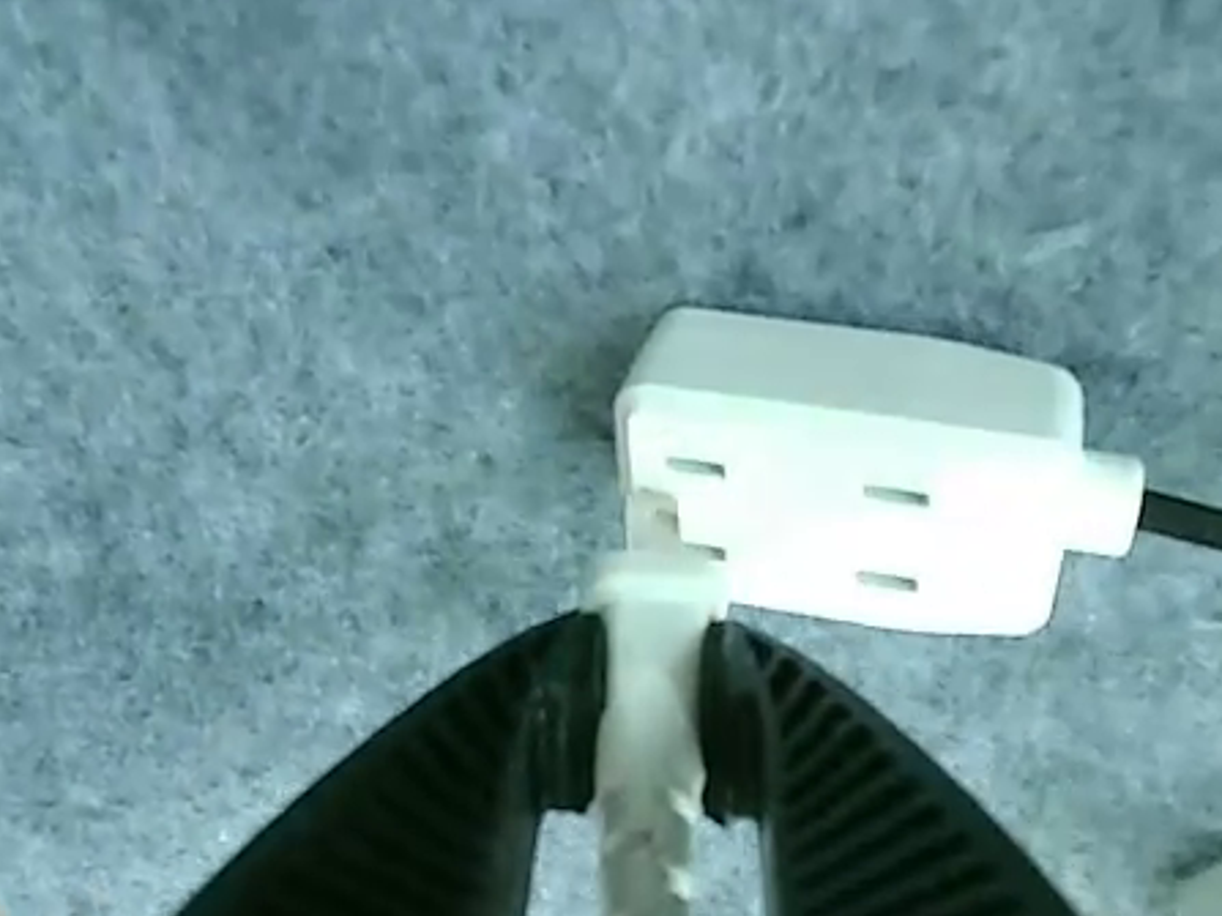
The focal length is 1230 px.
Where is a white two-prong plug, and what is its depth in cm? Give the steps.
Location: (646, 775)
Edge pixels: (594, 768), (703, 777)
Size in the image = sqrt((703 - 594)^2 + (777 - 768)^2) = 109 px
Actual size: about 1.1 cm
Distance = focal length * actual size / size in the image = 1230 * 1.1 / 109 = 12.4 cm
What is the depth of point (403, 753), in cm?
10.5
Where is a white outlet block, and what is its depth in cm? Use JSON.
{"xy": [867, 488], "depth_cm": 13.1}
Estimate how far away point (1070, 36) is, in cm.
12.6
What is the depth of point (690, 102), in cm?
13.4
